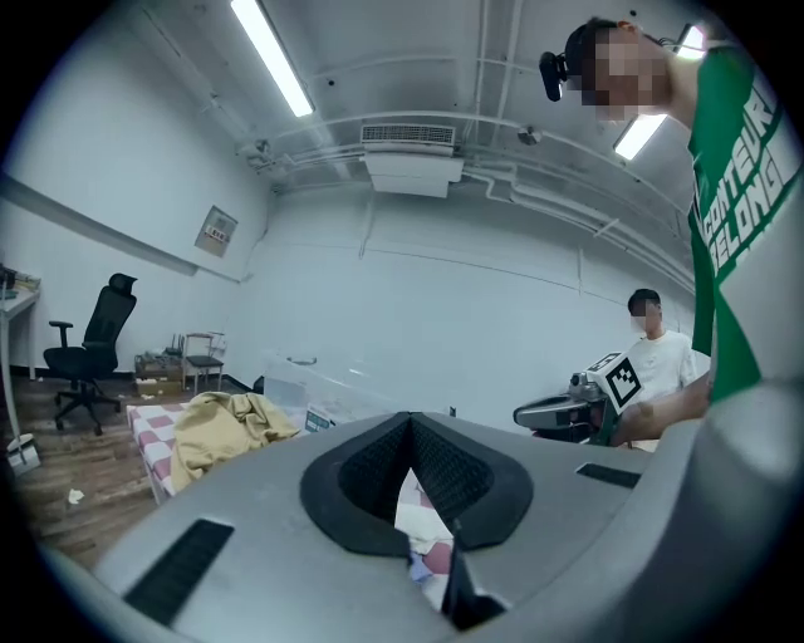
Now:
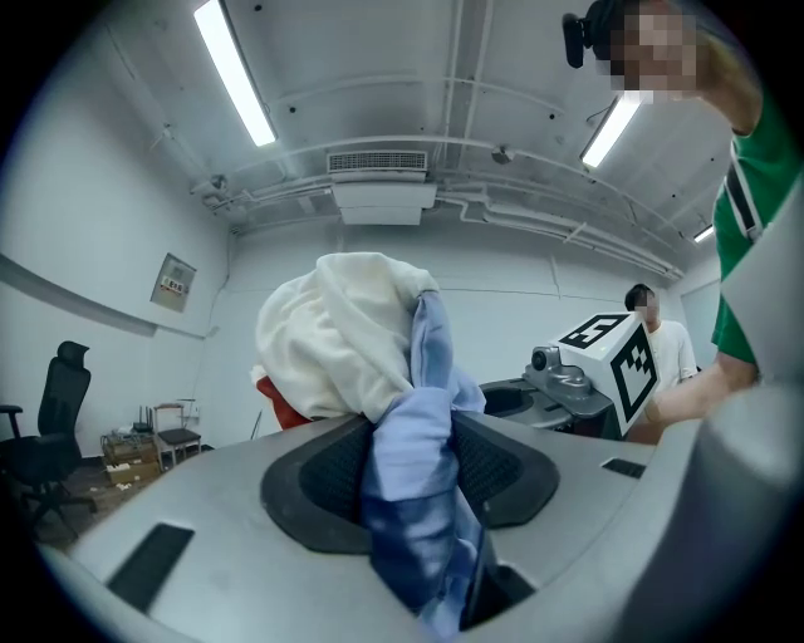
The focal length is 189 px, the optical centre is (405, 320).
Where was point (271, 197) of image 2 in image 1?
[310, 162]
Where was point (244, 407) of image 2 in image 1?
[265, 344]
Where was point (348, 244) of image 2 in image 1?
[377, 209]
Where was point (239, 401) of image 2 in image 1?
[262, 339]
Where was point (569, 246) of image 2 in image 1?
[599, 242]
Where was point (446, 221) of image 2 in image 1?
[473, 197]
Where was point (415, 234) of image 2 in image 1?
[441, 206]
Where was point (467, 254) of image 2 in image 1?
[491, 232]
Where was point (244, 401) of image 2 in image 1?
[266, 339]
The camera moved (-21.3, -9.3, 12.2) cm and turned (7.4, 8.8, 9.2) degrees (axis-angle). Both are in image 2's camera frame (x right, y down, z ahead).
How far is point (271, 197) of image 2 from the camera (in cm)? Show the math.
Match in image 1: (310, 162)
Lens distortion: too large to triangulate
Depth: about 172.2 cm
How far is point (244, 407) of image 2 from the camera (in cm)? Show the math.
Match in image 1: (265, 344)
Lens distortion: too large to triangulate
Depth: about 160.5 cm
